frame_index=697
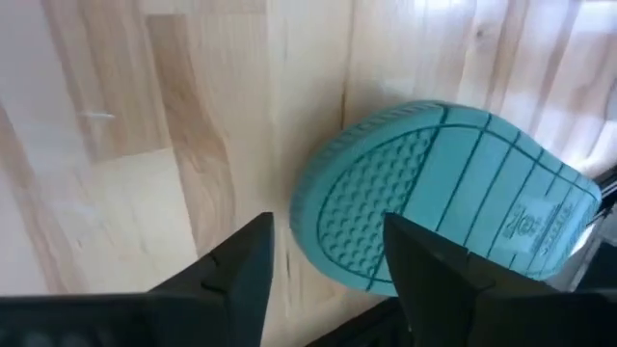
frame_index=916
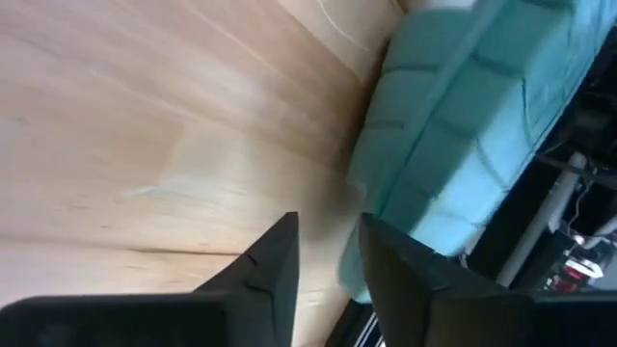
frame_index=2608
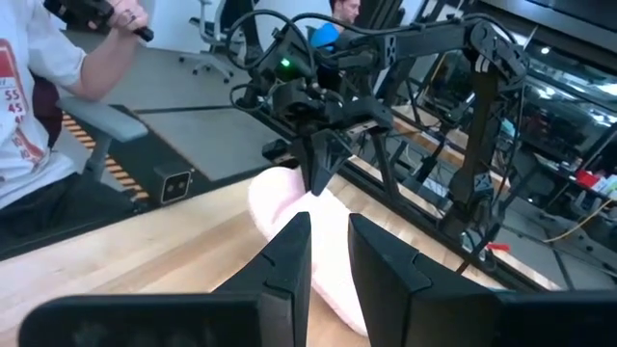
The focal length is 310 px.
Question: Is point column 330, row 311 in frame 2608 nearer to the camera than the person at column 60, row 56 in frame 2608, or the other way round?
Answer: Point column 330, row 311 in frame 2608 is closer.

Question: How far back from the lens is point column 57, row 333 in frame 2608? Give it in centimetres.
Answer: Approximately 3.6 cm.

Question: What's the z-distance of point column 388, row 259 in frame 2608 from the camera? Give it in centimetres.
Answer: Roughly 7.1 cm.

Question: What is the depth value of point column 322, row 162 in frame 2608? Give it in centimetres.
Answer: Its depth is about 39.2 cm.

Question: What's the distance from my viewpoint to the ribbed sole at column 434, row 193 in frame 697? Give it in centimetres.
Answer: Maybe 15.8 cm.

